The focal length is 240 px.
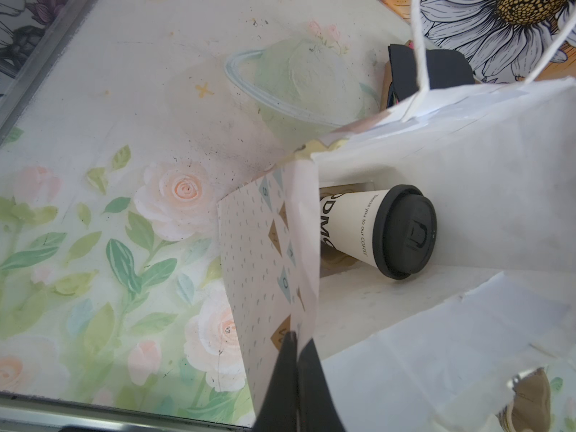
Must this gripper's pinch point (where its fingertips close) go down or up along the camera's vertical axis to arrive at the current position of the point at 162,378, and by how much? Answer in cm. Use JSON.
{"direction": "down", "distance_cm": 12.2}

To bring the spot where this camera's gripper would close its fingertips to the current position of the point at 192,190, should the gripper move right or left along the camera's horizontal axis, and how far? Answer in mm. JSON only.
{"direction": "left", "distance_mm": 126}

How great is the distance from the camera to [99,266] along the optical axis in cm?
27.7

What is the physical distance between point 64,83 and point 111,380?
31.5 cm

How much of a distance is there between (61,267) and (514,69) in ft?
2.83

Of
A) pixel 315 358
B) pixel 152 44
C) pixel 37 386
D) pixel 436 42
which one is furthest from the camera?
pixel 436 42

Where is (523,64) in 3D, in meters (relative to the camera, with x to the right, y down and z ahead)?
(0.515, -0.309, 0.493)

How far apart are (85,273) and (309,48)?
1.403ft

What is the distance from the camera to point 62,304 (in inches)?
10.40

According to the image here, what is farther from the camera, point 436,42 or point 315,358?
point 436,42

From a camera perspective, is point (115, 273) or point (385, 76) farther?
point (385, 76)

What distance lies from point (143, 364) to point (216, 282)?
10.8 centimetres

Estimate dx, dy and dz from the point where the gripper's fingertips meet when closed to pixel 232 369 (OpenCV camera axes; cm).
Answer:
(-7.2, 12.9, 21.1)

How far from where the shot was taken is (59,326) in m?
0.26

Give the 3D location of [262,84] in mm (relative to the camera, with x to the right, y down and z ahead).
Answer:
(-38, -187, 364)

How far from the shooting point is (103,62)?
0.30 m

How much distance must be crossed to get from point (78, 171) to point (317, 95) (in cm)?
33.5

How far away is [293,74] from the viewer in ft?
1.26

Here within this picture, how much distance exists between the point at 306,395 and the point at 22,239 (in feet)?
1.10

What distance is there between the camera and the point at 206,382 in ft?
0.97

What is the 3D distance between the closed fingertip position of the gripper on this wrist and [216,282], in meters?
0.24

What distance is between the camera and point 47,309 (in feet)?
0.85

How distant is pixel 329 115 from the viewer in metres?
0.40

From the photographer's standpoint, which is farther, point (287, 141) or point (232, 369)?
point (287, 141)

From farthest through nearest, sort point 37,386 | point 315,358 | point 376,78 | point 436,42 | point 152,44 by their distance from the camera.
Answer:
point 436,42 → point 376,78 → point 152,44 → point 37,386 → point 315,358

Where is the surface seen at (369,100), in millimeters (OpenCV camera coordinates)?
(149, -196, 426)

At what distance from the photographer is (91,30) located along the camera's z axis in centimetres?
30.2
